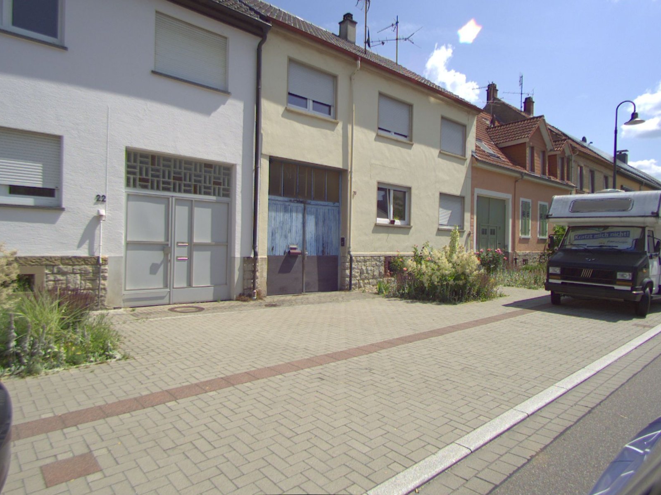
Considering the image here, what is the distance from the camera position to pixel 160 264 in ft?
29.4

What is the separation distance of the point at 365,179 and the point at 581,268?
20.4ft

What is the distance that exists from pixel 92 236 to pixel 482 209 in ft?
50.8

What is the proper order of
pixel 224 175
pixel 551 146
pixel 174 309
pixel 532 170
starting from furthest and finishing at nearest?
pixel 551 146
pixel 532 170
pixel 224 175
pixel 174 309

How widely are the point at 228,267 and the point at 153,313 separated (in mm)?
2542

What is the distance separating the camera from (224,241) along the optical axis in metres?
9.97

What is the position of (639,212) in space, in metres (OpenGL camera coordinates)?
(6.66, 0.74, -9.23)

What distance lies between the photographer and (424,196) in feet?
49.4

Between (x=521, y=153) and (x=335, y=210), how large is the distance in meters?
12.8

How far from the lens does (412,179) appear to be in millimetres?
14611

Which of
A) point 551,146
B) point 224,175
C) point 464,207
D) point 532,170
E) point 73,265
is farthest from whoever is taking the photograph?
point 551,146

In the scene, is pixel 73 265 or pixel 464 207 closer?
pixel 73 265

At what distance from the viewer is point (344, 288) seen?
1243cm

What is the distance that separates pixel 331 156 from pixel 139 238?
5.87 meters

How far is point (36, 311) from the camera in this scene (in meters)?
4.67

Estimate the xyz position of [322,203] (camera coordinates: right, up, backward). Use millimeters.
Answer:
(-265, 1258, -12108)

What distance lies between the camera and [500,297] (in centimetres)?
1101

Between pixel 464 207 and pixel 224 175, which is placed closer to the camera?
pixel 224 175

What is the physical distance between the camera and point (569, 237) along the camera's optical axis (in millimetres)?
10601

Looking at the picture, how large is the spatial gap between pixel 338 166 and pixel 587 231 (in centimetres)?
662

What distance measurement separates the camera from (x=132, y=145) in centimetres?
830

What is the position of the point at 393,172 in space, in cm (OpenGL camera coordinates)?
(211, 245, -1390)

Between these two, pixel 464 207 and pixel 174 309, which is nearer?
pixel 174 309
